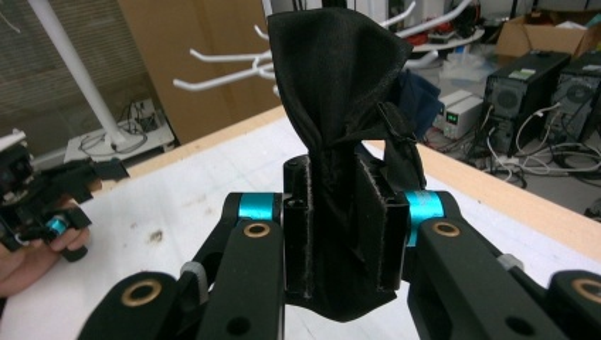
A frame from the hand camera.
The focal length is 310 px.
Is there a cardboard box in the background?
Yes, there is a cardboard box in the background.
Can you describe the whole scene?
A black two-jawed gripper is pinching a piece of dark fabric above a white tabletop with a wooden edge. A white rack with several arms stands behind it, and part of a hand with another black device is at the left. Electronic equipment, loose cables and a cardboard box are in the background at the right.
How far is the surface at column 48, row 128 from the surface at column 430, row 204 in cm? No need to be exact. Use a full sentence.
The real-world distance between the surface at column 48, row 128 and the surface at column 430, row 204 is approximately 289 centimetres.
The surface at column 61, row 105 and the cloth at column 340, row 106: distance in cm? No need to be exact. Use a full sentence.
As the crow flies, the surface at column 61, row 105 to the cloth at column 340, row 106 is 282 centimetres.
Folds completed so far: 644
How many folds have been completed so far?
So far, 644 folds have been completed.
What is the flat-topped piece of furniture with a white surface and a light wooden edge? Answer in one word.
Table
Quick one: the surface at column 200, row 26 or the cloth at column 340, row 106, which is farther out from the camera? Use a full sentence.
Looking at the cloth at column 340, row 106 and the surface at column 200, row 26, the one further back is the surface at column 200, row 26.
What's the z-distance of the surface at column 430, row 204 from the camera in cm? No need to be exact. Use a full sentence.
Along the camera's viewing axis, the surface at column 430, row 204 is 8 centimetres out.
